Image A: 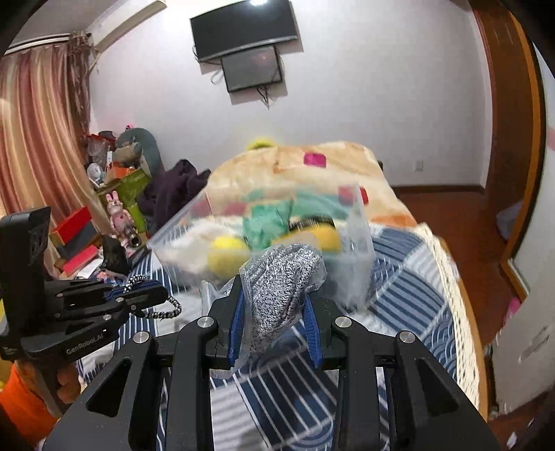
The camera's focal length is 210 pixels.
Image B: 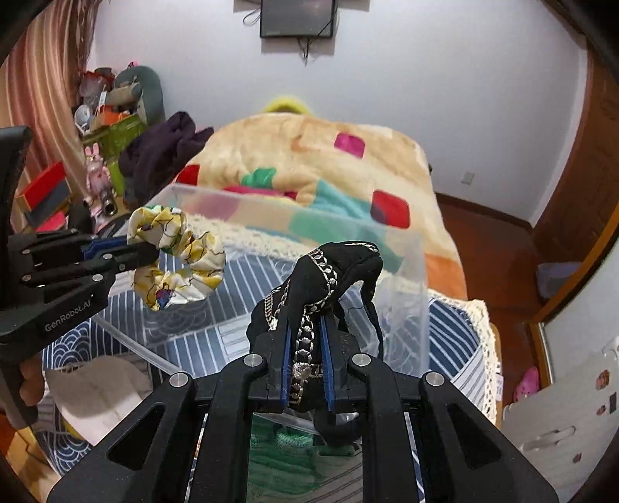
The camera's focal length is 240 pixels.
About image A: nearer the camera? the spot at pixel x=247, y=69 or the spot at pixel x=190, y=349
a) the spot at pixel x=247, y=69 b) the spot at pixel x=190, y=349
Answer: b
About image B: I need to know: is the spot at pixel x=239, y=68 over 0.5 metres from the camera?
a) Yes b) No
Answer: a
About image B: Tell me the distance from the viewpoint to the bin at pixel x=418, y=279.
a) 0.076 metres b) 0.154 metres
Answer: b
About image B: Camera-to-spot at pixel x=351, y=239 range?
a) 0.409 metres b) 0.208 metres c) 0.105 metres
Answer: b
